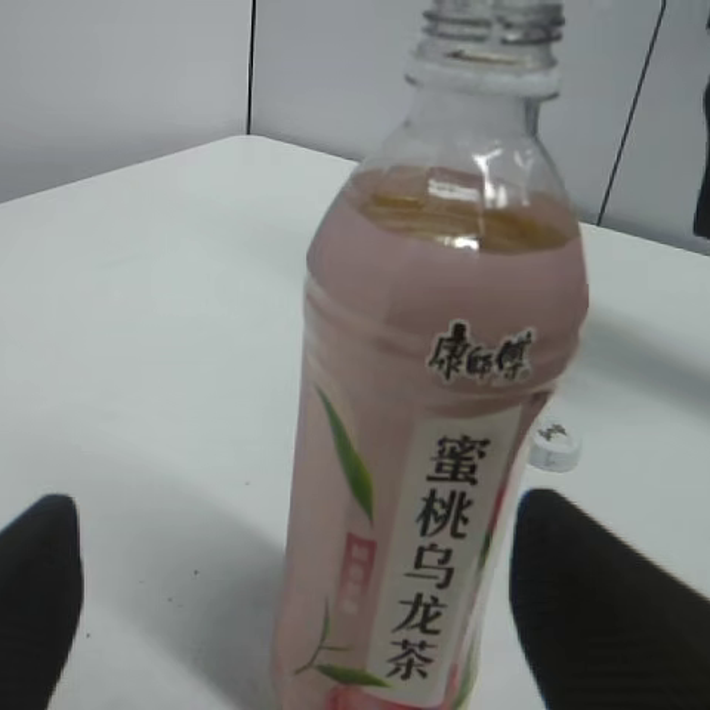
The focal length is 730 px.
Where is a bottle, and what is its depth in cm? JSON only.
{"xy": [298, 590], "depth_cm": 19.8}
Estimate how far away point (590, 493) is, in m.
0.34
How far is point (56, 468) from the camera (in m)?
0.33
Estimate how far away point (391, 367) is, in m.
0.15
